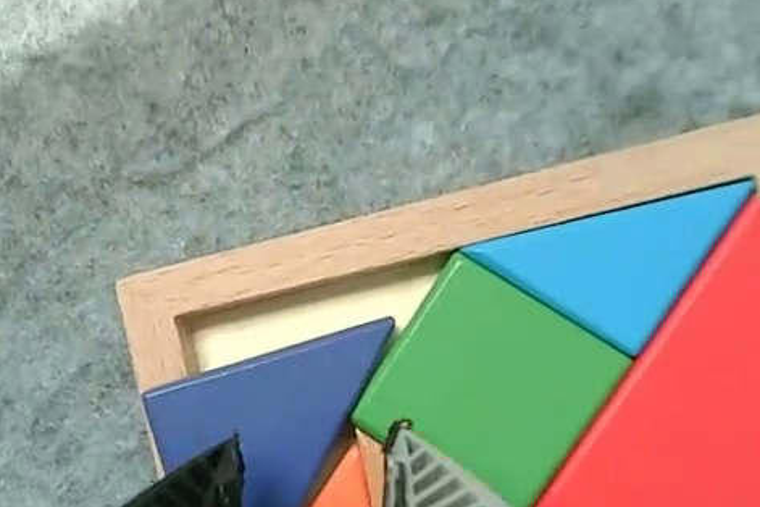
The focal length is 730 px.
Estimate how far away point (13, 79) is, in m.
0.15
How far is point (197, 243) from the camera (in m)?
0.14
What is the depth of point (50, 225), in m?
0.15
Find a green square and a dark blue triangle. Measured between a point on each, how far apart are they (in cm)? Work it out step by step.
Green square: pixel (492, 373), depth ~ 12.7 cm
Dark blue triangle: pixel (288, 401), depth ~ 13.2 cm
Gap in the image plane ~ 3.6 cm
Depth gap = 13.2 - 12.7 = 0.5 cm
Distance = sqrt(gap in the image plane**2 + depth gap**2) = sqrt(3.6**2 + 0.5**2) = 3.6 cm
